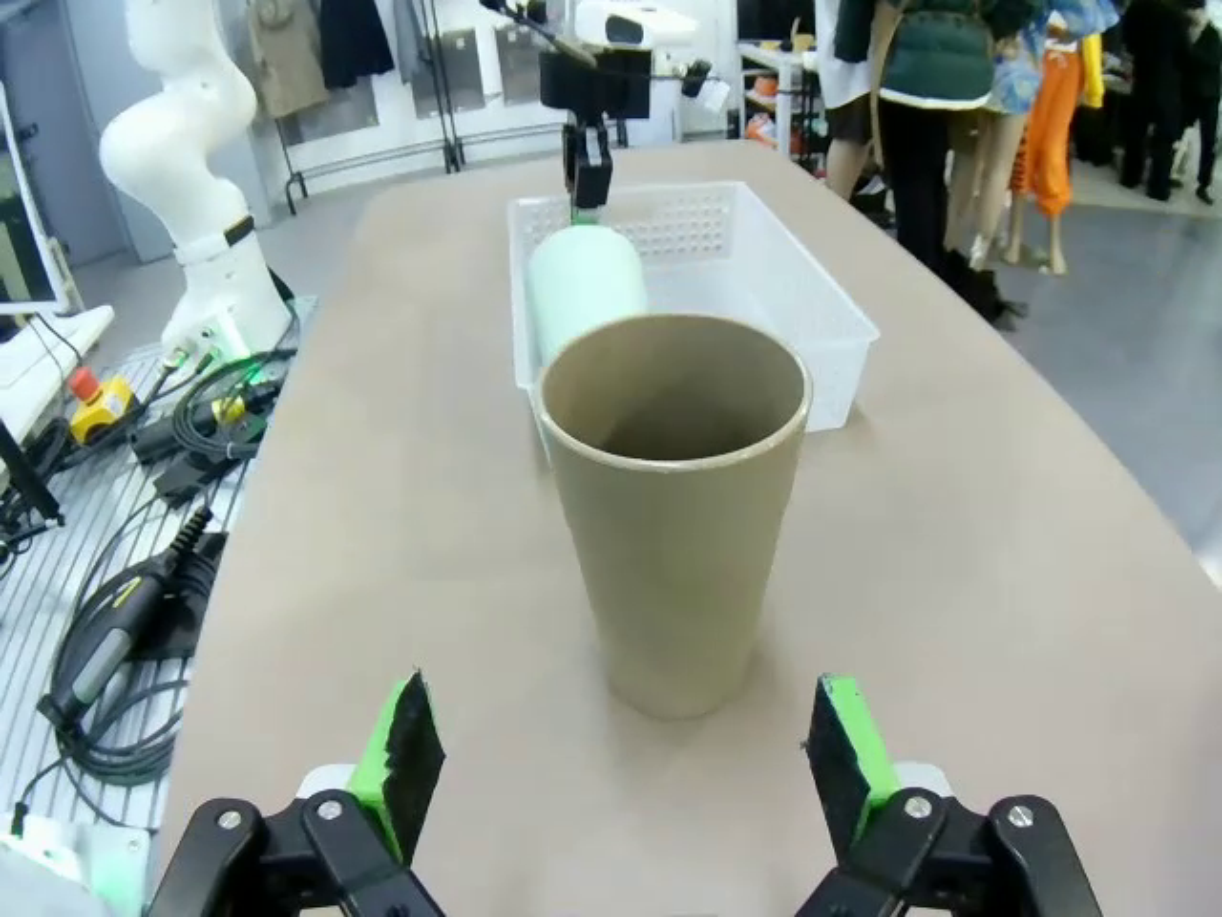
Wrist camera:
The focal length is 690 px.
Operator: To pick up the brown cup at pixel x=669, y=516, how wide is it across, in mm? Format: JSON
Robot: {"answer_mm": 74}
Operator: So how far away from us is the brown cup at pixel x=669, y=516 in this picture, in mm? Format: JSON
Robot: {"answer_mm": 197}
